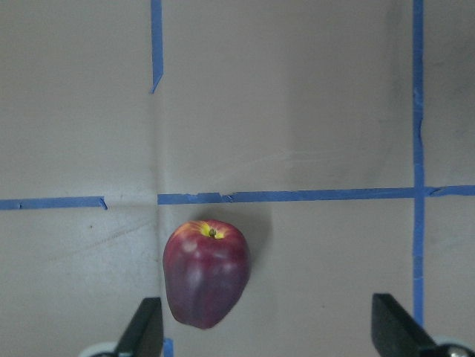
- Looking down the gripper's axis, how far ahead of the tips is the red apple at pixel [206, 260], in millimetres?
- Roughly 115 millimetres
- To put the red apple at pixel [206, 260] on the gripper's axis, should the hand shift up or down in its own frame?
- Down
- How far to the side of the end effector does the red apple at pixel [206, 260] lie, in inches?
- Left by 1.5 inches
